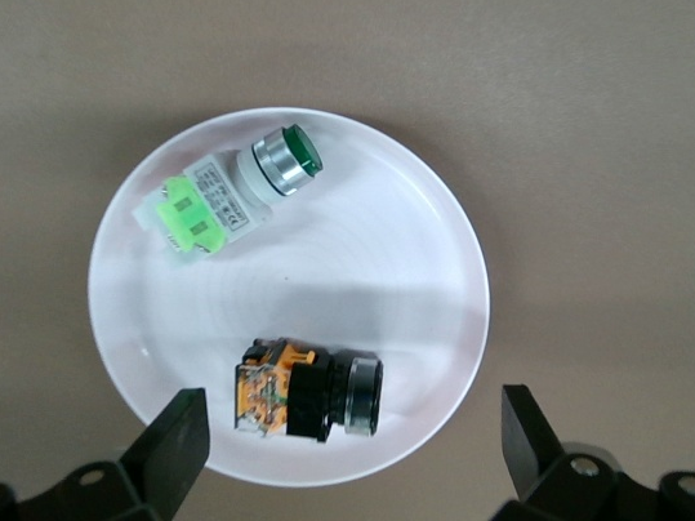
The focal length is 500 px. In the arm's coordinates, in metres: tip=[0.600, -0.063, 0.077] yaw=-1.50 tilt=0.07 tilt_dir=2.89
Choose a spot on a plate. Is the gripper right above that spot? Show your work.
Plate: pixel (365, 262)
Spot straight below the gripper: (367, 302)
Offset right in the picture ~ -0.001 m
Offset up in the picture ~ 0.021 m
Picture right, in the arm's axes = (cos(yaw), sin(yaw)) = (cos(-1.50), sin(-1.50)) = (0.071, -0.997)
Picture up, in the arm's axes = (-sin(yaw), cos(yaw)) = (0.997, 0.071)
Move = offset right * picture right + offset up * picture up = -0.001 * (0.071, -0.997) + 0.021 * (0.997, 0.071) = (0.021, 0.002) m
Target = tip + move = (0.600, -0.063) + (0.021, 0.002) = (0.621, -0.061) m
Distance to move = sqrt(0.021**2 + 0.002**2) = 0.021 m
Lined up (within 0.02 m)? 0.021 >= 0.02, so no
